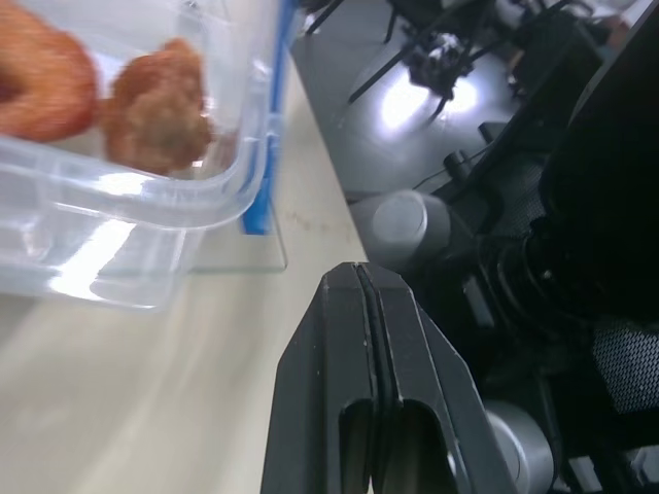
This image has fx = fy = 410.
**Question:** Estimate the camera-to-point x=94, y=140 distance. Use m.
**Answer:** 0.180 m

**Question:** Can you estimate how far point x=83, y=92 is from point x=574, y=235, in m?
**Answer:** 0.315 m

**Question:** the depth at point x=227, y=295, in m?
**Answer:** 0.193 m

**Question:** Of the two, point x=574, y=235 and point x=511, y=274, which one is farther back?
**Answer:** Point x=511, y=274

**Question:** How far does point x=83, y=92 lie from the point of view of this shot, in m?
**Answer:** 0.169 m

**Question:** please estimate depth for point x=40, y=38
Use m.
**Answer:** 0.162 m

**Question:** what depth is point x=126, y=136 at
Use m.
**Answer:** 0.176 m

